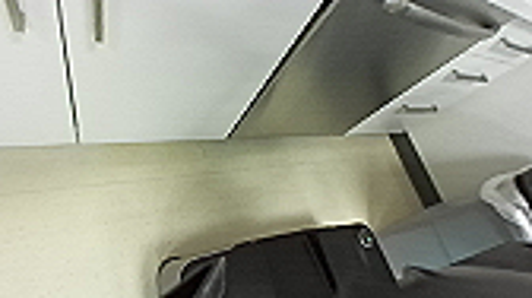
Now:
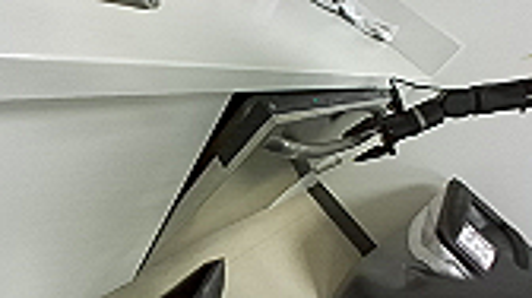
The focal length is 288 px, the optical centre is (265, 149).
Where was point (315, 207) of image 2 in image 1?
[391, 152]
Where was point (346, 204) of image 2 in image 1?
[426, 157]
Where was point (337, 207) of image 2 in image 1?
[414, 158]
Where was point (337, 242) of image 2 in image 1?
[403, 190]
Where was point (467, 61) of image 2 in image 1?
out of view
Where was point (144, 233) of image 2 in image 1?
[245, 94]
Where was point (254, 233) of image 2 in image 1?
[326, 153]
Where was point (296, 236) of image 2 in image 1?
[364, 170]
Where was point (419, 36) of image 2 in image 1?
out of view
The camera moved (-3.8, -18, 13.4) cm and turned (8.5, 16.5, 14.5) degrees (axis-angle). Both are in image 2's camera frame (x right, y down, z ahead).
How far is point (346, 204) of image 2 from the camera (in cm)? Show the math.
Match in image 1: (426, 157)
Lens distortion: small
With the camera's turn undone = (426, 157) rotated by (-8.5, -16.5, -14.5) degrees = (334, 170)
Shift in y = 170 - 204 = -34 px
Pixels from centre = 170 - 149 = 21 px
Depth = (focal length · move down - pixels from centre · move ahead) / shift = (288 · (-18) - 21 · 13.4) / (-34) = (-5184 - 281.4) / (-34) = -5465.4 / (-34) = 160.7 cm
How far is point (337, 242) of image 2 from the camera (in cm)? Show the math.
Match in image 1: (403, 190)
Lens distortion: small
With the camera's turn undone = (403, 190) rotated by (-8.5, -16.5, -14.5) degrees = (324, 205)
Shift in y = 205 - 242 = -37 px
Pixels from centre = 205 - 149 = 56 px
Depth = (focal length · move down - pixels from centre · move ahead) / shift = (288 · (-18) - 56 · 13.4) / (-37) = (-5184 - 750.4) / (-37) = -5934.4 / (-37) = 160.4 cm
